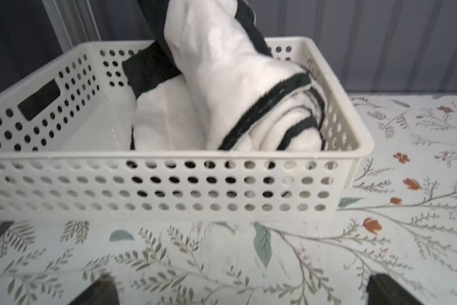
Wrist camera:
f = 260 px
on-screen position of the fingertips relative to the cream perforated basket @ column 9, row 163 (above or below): Below.
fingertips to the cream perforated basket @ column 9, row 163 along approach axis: 4 inches.
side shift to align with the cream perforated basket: Left 7 inches.
